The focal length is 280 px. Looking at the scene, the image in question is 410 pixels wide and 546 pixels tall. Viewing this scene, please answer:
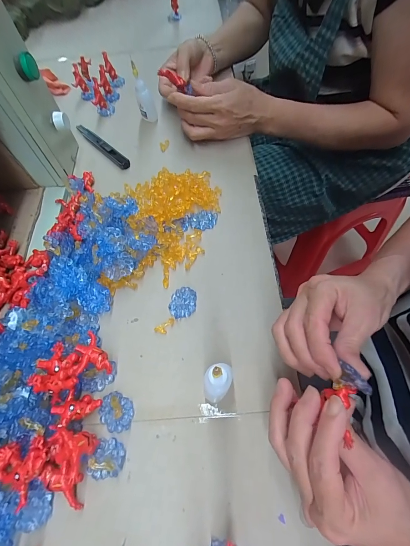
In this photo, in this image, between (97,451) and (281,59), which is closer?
(97,451)

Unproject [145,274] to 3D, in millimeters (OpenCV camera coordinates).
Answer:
(-75, 1, 348)

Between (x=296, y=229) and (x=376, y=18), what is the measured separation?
0.371 m

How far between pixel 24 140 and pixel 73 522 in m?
0.411

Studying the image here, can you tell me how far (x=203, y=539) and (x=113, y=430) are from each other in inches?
4.54

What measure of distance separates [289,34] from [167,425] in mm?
611

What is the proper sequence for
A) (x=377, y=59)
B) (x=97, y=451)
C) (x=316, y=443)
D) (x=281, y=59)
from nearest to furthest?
1. (x=316, y=443)
2. (x=97, y=451)
3. (x=377, y=59)
4. (x=281, y=59)

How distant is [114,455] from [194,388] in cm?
9.3

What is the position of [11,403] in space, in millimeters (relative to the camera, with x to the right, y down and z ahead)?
(-179, 120, 258)

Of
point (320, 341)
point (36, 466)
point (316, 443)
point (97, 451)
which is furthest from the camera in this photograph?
point (97, 451)

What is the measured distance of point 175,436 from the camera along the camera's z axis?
0.877 ft

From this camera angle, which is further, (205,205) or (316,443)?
(205,205)

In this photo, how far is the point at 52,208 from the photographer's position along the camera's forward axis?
0.391 metres

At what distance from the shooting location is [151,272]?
13.75 inches

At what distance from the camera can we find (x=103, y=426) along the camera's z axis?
0.895 ft

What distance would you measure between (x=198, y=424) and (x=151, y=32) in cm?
106.7

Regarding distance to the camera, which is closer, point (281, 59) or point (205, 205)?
point (205, 205)

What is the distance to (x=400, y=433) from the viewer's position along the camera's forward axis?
0.319 metres

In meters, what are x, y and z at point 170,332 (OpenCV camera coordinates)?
(-0.038, 0.067, 0.312)

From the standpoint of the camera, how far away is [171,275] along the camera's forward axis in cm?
34.4

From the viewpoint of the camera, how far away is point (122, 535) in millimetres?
237

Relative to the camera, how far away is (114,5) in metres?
0.753

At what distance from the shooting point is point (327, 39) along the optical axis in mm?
392
